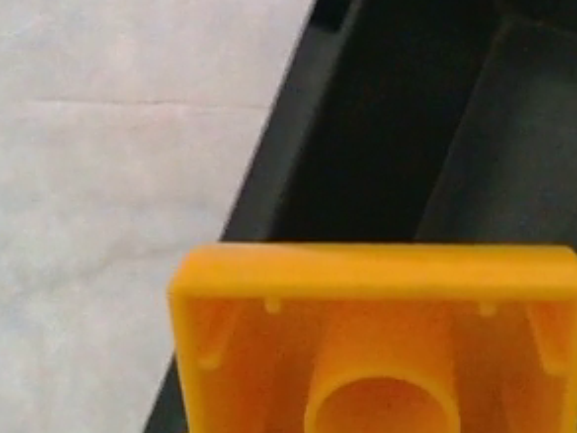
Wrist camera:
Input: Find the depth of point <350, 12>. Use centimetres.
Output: About 13.1 cm.
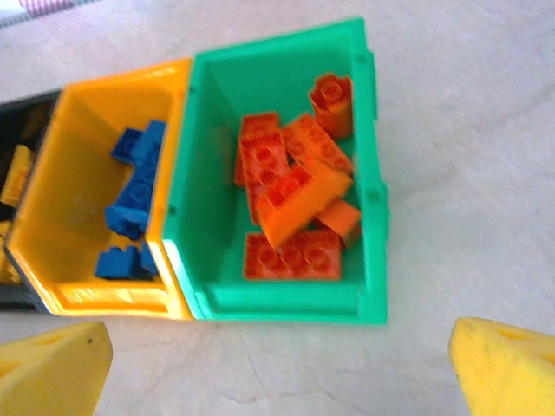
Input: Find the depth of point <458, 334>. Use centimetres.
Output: About 9.0 cm.
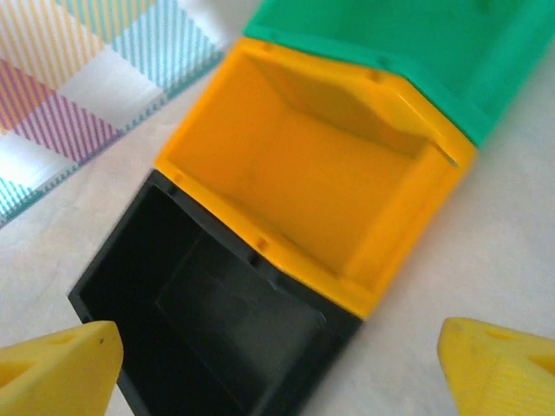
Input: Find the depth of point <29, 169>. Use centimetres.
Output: About 47.0 cm.
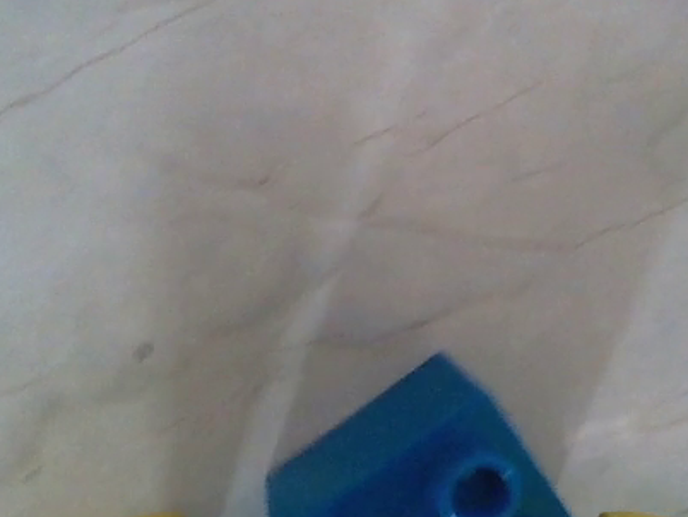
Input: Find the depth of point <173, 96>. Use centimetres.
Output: About 8.7 cm.
